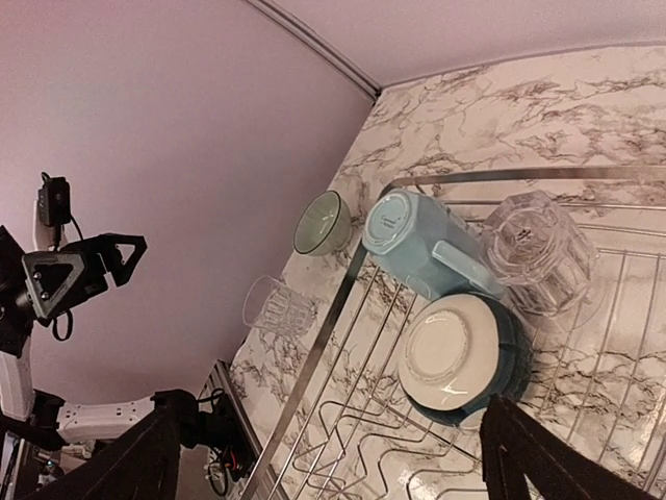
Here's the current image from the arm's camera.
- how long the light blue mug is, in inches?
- About 5.1 inches
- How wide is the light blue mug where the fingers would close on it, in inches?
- About 2.9 inches
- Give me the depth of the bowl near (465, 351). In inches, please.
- About 9.1 inches
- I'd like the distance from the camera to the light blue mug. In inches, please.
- About 10.5 inches
